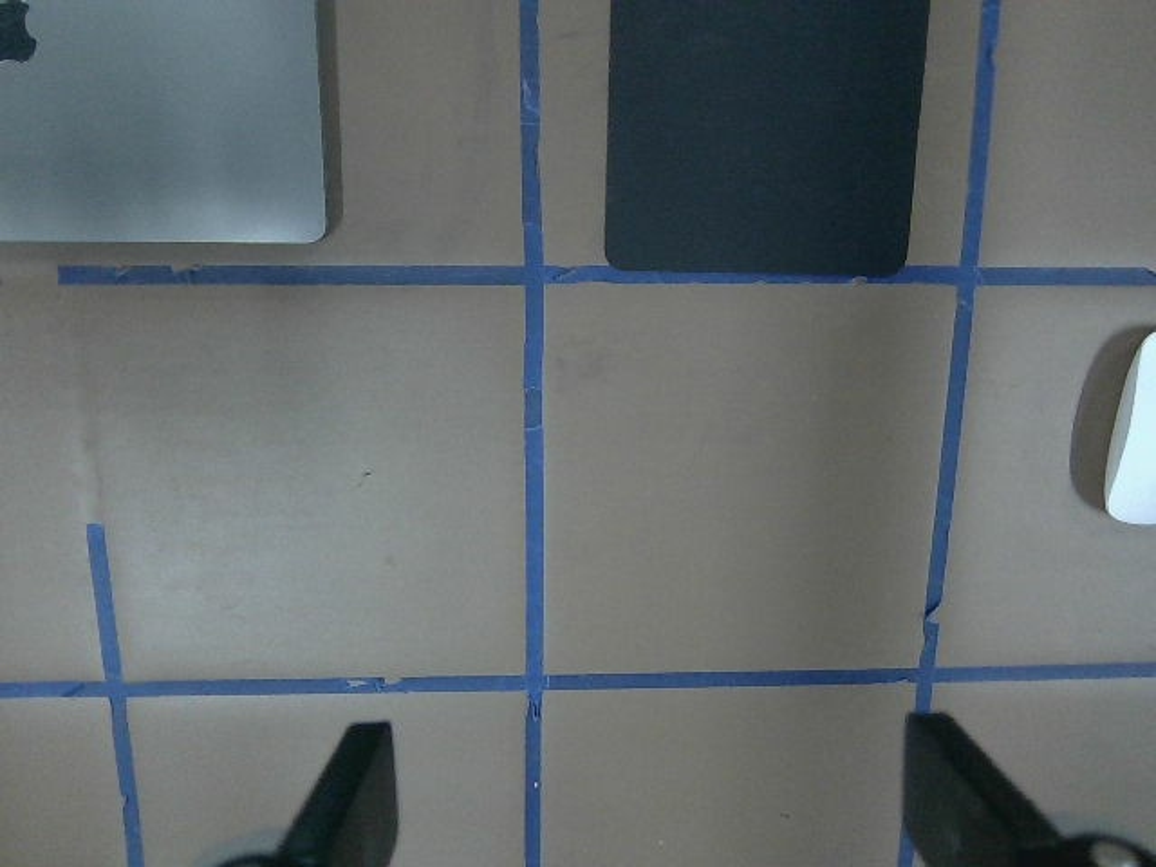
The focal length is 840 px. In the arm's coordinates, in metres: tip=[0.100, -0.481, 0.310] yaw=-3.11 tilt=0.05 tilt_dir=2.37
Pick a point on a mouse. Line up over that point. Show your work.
Mouse: at (1129, 479)
Spot straight below the gripper: (582, 452)
Error right in the picture ≈ 0.307 m
Error up in the picture ≈ -0.023 m
Picture right, in the arm's axes = (cos(yaw), sin(yaw)) = (cos(-3.11), sin(-3.11)) = (-1.000, -0.032)
Picture up, in the arm's axes = (-sin(yaw), cos(yaw)) = (0.032, -1.000)
Move = error right * picture right + error up * picture up = 0.307 * (-1.000, -0.032) + (-0.023) * (0.032, -1.000) = (-0.308, 0.013) m
New position = tip + move = (0.100, -0.481) + (-0.308, 0.013) = (-0.208, -0.468) m
Distance to move = sqrt((-0.308)^2 + 0.013^2) = 0.308 m
Already lined up (within 0.02 m)? 0.308 >= 0.02, so no
